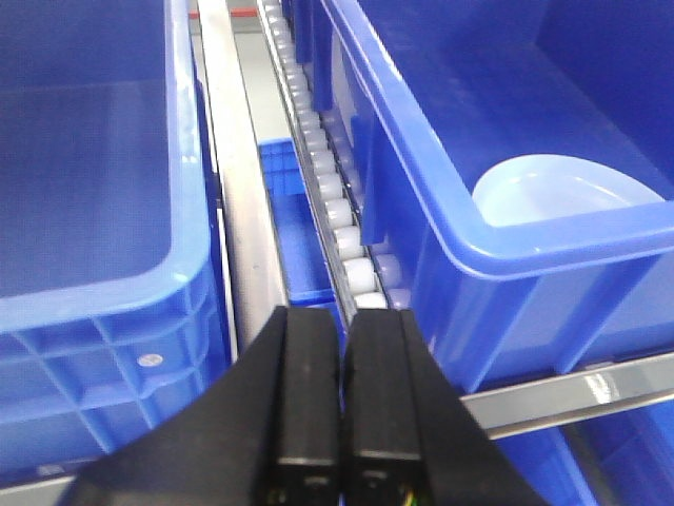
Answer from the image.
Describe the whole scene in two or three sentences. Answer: Blue plastic bins sit on a metal rack, with silvery rails and a row of small whitish rollers running between them. The bin on the right holds a pale, round, plate-like item, while the visible part of the bin on the left looks empty. Dark gripper fingers reach in from the bottom of the view.
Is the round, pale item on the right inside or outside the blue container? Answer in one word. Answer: Inside
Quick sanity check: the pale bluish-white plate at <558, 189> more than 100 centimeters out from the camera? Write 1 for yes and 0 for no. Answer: 0
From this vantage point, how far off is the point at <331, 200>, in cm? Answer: approx. 49.1 centimeters
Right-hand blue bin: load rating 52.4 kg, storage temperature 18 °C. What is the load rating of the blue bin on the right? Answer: 52.4 kg
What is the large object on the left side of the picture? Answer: A blue plastic bin
